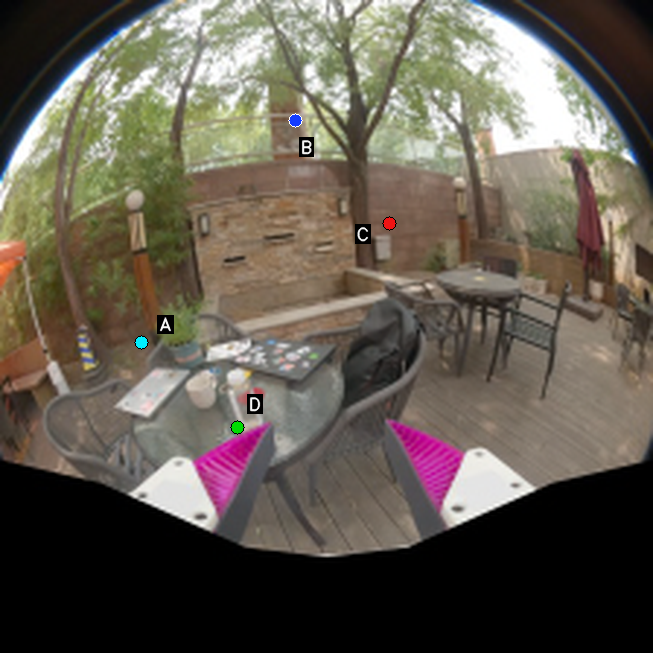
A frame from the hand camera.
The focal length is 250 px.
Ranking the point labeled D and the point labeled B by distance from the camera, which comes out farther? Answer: The point labeled B
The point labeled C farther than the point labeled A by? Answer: 4.8 feet
